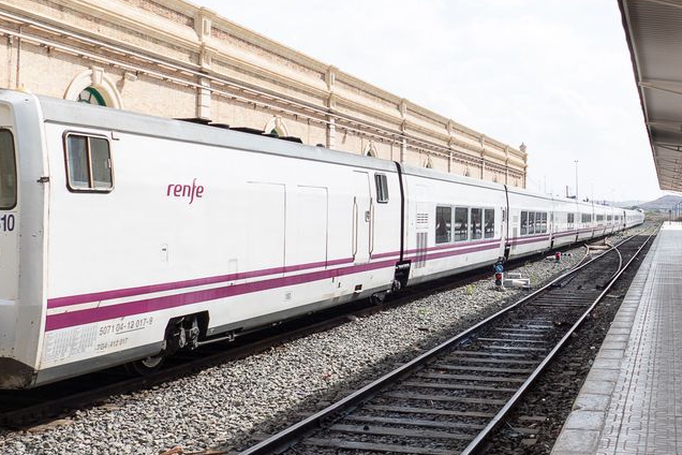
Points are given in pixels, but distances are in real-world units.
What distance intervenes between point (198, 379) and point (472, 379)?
315cm

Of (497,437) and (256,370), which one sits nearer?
(497,437)

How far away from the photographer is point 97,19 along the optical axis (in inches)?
726

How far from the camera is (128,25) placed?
762 inches

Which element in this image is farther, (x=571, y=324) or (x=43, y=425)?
(x=571, y=324)

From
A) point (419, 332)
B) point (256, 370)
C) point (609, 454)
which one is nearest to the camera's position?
point (609, 454)

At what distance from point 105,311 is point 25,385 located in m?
0.94

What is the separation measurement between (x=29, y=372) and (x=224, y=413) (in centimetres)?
177

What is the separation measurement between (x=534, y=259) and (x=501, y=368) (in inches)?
906

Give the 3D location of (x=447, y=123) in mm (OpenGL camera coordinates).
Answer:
(6611, 6372, -44976)

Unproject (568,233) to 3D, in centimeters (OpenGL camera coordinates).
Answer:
(1183, -33, -3738)

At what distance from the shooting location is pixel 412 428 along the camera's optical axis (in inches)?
273

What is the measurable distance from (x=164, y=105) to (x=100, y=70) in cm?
246

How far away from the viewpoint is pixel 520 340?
11.4m

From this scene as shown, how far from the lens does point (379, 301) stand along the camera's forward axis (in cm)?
1499

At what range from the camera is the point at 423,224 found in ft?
52.0

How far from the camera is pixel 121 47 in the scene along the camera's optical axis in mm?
19044

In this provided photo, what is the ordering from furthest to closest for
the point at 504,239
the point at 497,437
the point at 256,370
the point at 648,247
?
1. the point at 648,247
2. the point at 504,239
3. the point at 256,370
4. the point at 497,437

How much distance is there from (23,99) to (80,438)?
2900mm

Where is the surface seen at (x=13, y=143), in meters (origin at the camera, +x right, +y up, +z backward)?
(-2.72, 0.72, -6.66)

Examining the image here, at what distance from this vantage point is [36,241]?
658 centimetres

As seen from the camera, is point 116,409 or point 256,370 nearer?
point 116,409

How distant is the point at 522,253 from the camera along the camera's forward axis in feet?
87.6
